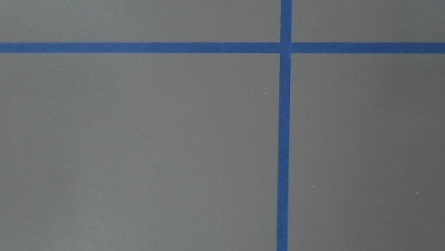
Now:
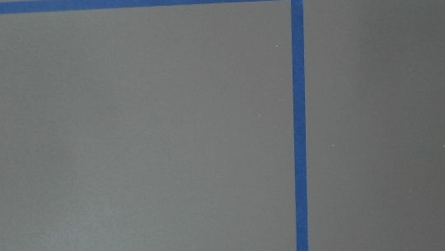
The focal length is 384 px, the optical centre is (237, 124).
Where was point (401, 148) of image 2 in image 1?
[377, 192]
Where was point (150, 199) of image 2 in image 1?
[143, 227]
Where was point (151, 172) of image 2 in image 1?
[145, 202]
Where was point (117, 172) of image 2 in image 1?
[114, 200]
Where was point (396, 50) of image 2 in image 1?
[374, 102]
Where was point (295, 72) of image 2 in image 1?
[281, 118]
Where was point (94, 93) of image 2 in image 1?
[99, 127]
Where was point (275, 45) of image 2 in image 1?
[264, 92]
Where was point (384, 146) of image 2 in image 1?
[361, 190]
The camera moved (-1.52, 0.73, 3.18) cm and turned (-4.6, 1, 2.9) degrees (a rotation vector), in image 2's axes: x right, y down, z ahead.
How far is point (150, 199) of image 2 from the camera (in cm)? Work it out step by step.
Match in image 1: (143, 227)
Lens distortion: small
With the camera's turn undone = (143, 227) rotated by (4.6, -1, -2.9) degrees = (142, 200)
Disparity in x = 142 - 150 = -8 px, too small to triangulate
Depth ≈ 33.8 cm
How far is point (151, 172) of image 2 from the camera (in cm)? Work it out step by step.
Match in image 1: (145, 202)
Lens distortion: small
With the camera's turn undone = (145, 202) rotated by (4.6, -1, -2.9) degrees = (142, 175)
Disparity in x = 142 - 151 = -9 px, too small to triangulate
Depth ≈ 33.6 cm
